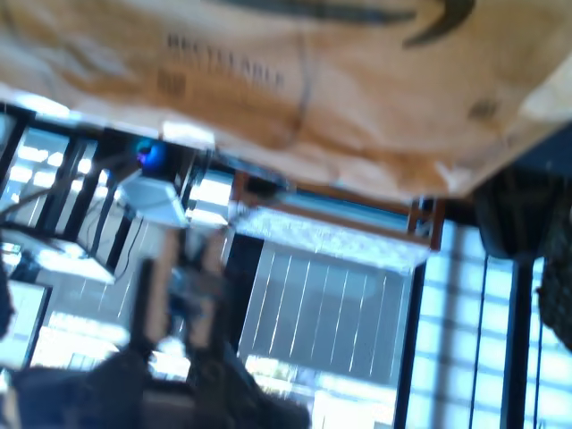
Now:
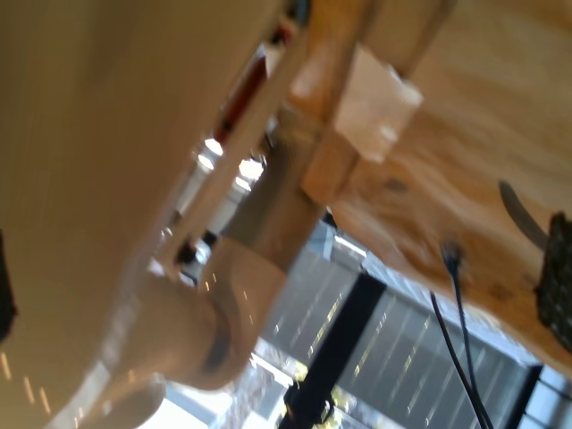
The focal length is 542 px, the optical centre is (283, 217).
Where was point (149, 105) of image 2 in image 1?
moved
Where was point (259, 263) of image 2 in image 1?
out of view
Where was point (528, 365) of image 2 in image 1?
[412, 275]
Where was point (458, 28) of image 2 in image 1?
out of view
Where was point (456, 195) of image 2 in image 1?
out of view
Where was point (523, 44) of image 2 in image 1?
out of view
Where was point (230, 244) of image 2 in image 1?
out of view
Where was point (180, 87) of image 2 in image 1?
moved
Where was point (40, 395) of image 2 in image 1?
moved
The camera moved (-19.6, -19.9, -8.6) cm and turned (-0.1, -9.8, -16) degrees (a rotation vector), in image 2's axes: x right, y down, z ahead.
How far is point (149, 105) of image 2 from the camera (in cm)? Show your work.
In image 1: it moved, so can't triangulate
Depth: about 10.7 cm
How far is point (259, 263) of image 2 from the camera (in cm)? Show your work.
In image 1: out of view, so can't triangulate
Depth: about 62.1 cm
